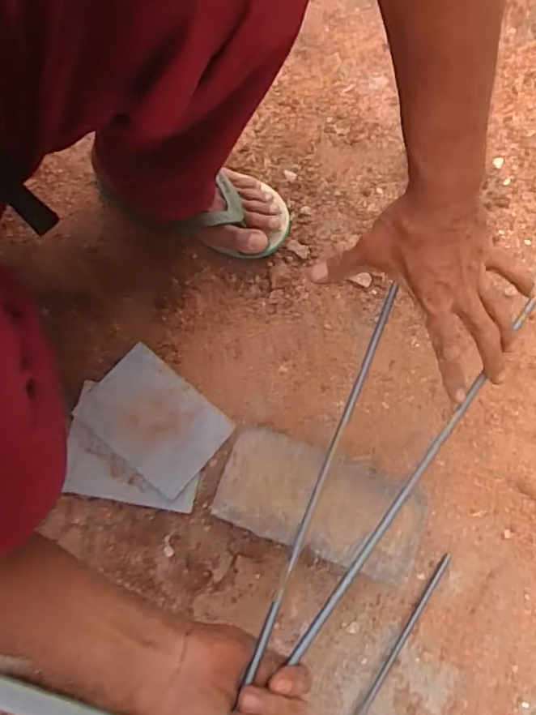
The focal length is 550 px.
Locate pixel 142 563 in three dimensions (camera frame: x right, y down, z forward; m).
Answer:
(-0.139, 0.228, 0.611)

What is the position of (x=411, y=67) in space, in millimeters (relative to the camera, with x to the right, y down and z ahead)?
(87, -175, 333)

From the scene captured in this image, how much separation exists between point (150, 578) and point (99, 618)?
220mm

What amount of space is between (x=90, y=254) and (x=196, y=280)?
134 mm

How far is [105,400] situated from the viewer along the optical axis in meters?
0.629

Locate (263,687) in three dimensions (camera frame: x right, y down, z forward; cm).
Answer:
(-0.3, 23.2, 38.6)

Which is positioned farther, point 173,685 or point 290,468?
point 290,468

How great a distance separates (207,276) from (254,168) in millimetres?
158

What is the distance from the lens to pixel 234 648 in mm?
381

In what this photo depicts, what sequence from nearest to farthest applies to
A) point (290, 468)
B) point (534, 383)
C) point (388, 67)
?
point (290, 468)
point (534, 383)
point (388, 67)

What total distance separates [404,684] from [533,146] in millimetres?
687

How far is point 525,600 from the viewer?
61.2 cm

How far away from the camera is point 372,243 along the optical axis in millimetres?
462

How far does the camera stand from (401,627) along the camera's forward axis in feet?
2.001

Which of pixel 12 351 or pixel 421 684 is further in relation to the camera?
pixel 12 351

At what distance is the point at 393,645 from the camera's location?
603 millimetres

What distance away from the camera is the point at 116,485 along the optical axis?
0.619 m

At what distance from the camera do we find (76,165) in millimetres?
720

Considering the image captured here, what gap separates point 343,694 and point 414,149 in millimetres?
545

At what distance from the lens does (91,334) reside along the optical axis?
0.670 metres

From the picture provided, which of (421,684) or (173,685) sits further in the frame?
(421,684)

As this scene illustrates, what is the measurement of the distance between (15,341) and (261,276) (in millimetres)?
317

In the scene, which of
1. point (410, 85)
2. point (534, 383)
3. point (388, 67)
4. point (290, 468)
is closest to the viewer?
point (410, 85)
